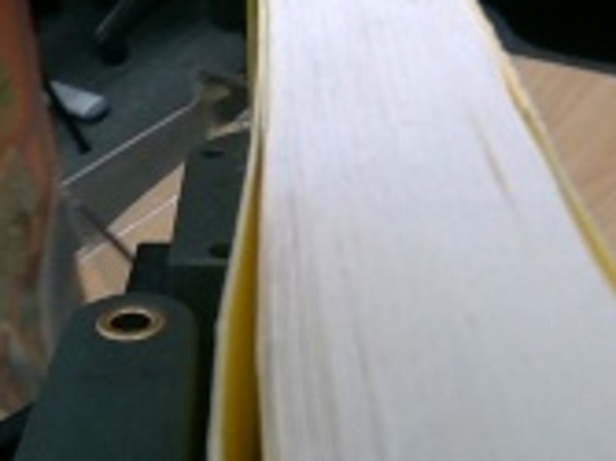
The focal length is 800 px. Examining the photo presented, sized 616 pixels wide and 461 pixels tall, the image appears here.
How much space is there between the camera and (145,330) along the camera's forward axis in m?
0.076

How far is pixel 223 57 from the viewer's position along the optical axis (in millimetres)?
1950

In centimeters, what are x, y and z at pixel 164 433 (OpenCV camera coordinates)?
(-1.1, 1.6, 6.2)

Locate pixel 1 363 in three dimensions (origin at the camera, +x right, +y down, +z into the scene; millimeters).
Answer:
(-84, 36, 213)

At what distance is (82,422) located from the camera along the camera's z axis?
0.207ft

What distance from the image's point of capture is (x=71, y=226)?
1.068 feet

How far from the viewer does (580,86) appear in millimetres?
520

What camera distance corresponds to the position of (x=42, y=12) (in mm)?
2301

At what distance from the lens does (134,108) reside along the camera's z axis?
6.103ft

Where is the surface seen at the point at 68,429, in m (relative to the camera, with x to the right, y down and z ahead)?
(-0.019, 0.016, 0.062)

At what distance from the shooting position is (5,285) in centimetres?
22.9

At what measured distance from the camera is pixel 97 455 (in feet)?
0.196
